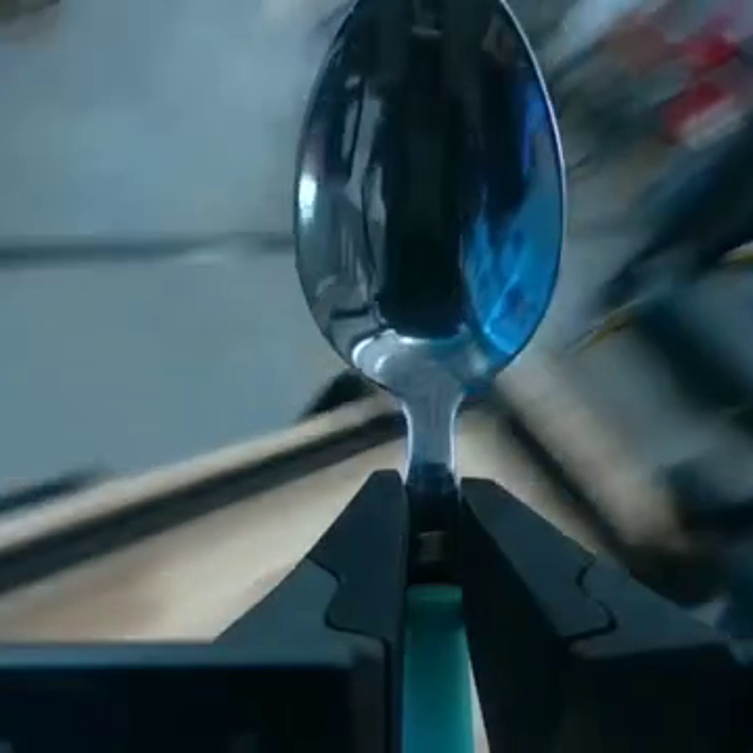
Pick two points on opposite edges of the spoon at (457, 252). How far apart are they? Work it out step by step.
Physical span ≈ 4.1 cm
Edge pixels: (298, 252), (559, 252)
Span in pixels = 559 − 298 = 261 px
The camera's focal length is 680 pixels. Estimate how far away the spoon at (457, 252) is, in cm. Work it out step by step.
Distance from the camera = focal length × physical span ÷ span in pixels = 680 × 4.1 ÷ 261 = 10.7 cm
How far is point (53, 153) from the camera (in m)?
1.956
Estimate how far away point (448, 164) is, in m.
0.103
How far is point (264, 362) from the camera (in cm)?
182.4
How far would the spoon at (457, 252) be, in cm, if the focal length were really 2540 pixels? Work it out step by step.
Distance from the camera = focal length × physical span ÷ span in pixels = 2540 × 4.1 ÷ 261 = 39.9 cm
